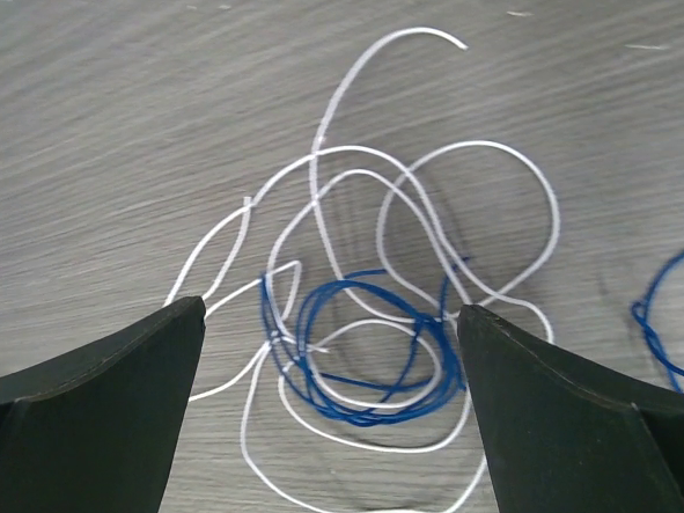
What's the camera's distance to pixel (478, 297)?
Approx. 18.8 cm
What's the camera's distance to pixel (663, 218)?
Approx. 16.4 cm
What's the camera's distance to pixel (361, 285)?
Approx. 20.7 cm
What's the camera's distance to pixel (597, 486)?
Approx. 7.1 cm
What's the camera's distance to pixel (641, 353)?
Approx. 16.7 cm
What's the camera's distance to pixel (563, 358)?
Approx. 9.7 cm
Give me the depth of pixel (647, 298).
Approx. 16.6 cm
